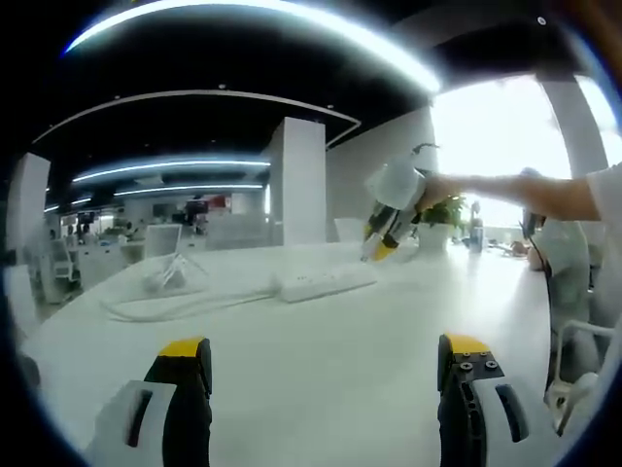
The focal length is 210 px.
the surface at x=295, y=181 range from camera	3158 millimeters
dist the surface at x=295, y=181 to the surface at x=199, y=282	3004 millimeters
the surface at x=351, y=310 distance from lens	285 millimeters
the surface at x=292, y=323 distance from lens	246 millimeters
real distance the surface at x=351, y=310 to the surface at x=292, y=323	90 millimeters
